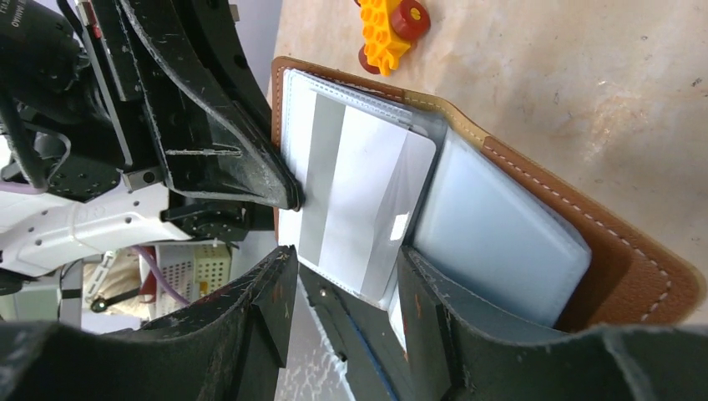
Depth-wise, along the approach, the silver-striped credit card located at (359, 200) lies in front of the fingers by 0.6 inches.
